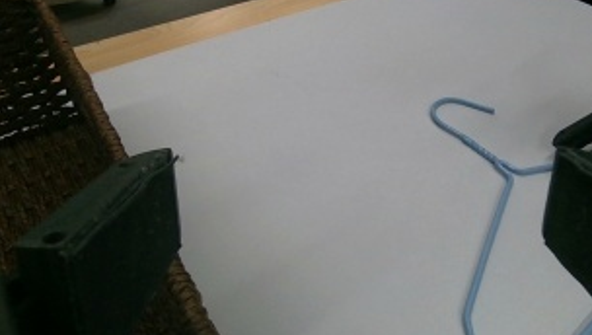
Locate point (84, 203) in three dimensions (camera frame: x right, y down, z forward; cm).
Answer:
(-3.5, 0.6, 7.3)

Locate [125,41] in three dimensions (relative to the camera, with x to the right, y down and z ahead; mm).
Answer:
(-193, -143, 482)

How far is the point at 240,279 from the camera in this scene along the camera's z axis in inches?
10.43

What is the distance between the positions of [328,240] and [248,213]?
59 mm

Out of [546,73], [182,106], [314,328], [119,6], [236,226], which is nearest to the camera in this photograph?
[314,328]

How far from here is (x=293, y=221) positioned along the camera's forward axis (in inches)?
11.63

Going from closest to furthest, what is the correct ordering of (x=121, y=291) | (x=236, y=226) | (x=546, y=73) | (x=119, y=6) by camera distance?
(x=121, y=291), (x=236, y=226), (x=546, y=73), (x=119, y=6)

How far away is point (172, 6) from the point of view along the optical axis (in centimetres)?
164.6

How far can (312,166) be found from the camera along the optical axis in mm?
330

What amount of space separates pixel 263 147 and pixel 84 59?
25.0 centimetres

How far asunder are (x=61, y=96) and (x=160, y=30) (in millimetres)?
198

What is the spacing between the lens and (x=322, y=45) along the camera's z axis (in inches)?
17.77

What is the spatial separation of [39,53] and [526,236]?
1.216ft

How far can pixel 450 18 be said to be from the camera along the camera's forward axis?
49.8 centimetres

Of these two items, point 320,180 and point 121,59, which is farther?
point 121,59

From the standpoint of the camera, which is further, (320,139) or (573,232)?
(320,139)

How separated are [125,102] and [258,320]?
0.777 feet

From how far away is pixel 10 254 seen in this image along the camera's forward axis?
27.0cm

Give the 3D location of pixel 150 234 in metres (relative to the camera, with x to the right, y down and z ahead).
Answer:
(-0.028, 0.013, 0.083)

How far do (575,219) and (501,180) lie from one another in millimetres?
261

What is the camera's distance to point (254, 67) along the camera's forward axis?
16.56 inches

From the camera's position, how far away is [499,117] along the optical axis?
372 mm

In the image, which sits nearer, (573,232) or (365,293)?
(573,232)
